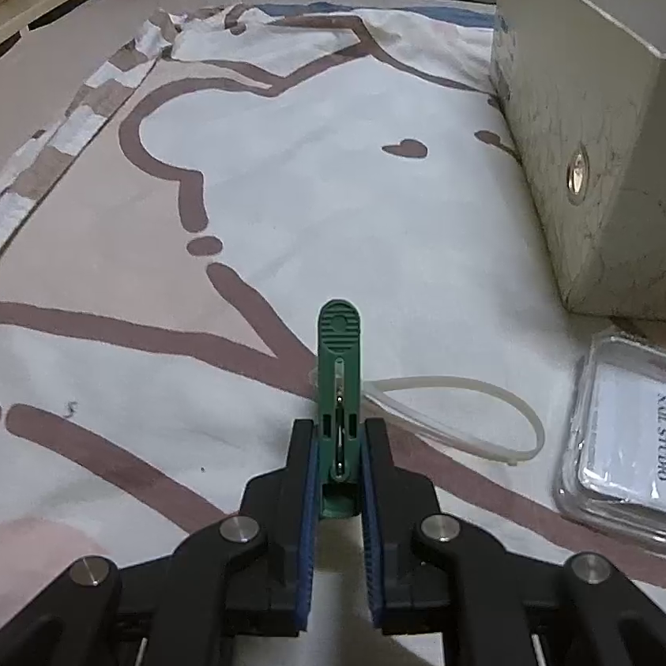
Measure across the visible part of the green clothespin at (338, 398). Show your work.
Real size ~ 5.4 cm
Edges: (338, 299), (338, 517)
Size in the image = 517 - 299 = 218 px
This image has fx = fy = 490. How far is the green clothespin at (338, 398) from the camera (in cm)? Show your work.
Distance from the camera = focal length * real size / size in the image = 490 * 5.4 / 218 = 12.1 cm
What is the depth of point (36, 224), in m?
0.19
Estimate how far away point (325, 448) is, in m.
0.11
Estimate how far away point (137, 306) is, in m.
0.17
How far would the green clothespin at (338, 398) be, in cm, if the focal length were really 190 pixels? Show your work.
Distance from the camera = focal length * real size / size in the image = 190 * 5.4 / 218 = 4.7 cm
